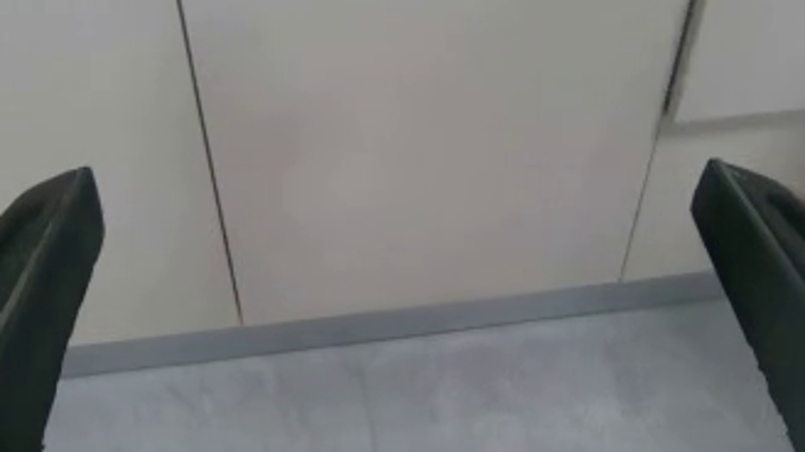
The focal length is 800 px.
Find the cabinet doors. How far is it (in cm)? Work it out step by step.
Location: (420, 47)
Edges: (192, 50), (673, 50)
Size in pixels = 673 - 192 = 481 px
Real size ≈ 40.4 cm
Distance from the camera = focal length · real size / size in pixels = 800 · 40.4 / 481 = 67.2 cm
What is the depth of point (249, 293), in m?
0.83
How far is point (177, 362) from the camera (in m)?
0.98
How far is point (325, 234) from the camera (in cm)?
78.0
